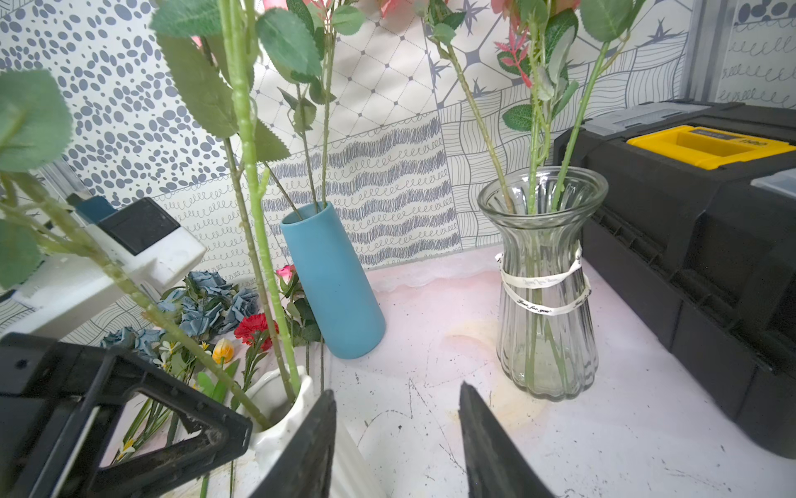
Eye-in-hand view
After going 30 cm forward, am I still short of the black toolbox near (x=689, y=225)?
No
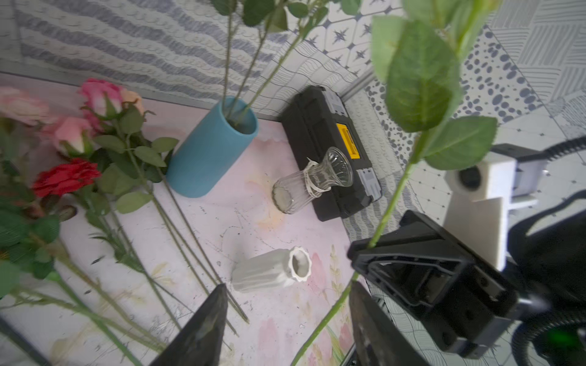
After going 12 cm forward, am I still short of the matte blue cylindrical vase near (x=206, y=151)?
Yes
